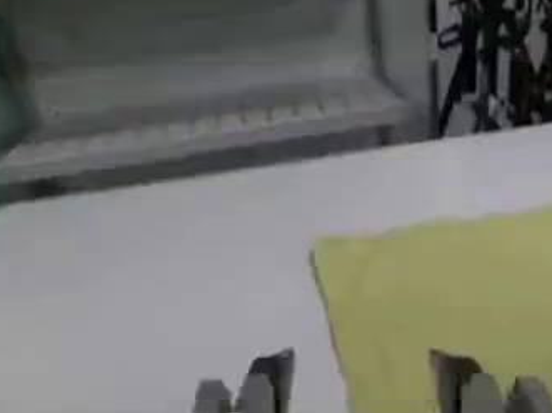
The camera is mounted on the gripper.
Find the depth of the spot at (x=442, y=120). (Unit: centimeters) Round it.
151 cm

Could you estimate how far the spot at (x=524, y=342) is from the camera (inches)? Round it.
13 in

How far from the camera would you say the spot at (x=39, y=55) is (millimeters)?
1444 mm

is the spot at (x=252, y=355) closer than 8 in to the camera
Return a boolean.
False

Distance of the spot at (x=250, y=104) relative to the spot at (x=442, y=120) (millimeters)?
550 mm

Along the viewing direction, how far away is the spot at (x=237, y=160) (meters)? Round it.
1.53 m

